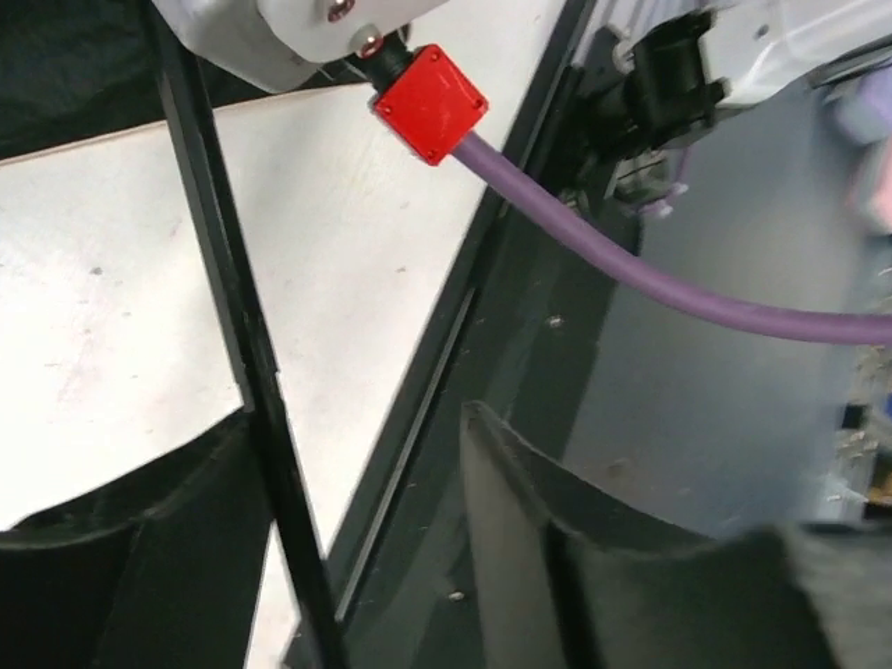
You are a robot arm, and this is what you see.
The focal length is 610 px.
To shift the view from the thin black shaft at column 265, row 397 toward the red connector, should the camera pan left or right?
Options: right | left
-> right
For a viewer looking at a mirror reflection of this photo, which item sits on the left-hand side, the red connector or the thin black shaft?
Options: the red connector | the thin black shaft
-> the red connector
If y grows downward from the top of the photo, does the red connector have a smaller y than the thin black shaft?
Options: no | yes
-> yes
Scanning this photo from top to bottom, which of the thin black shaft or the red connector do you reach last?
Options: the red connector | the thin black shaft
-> the thin black shaft
